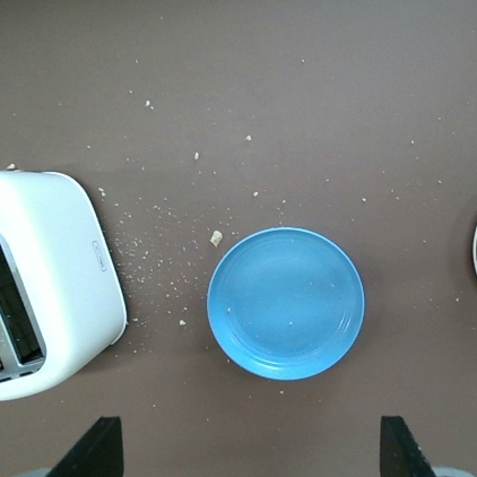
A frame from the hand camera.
If the gripper must avoid moving toward the white toaster, should it shift left or right in the camera image? right
If the white toaster were pushed sideways toward the image's nearest edge, would it go right or left? left
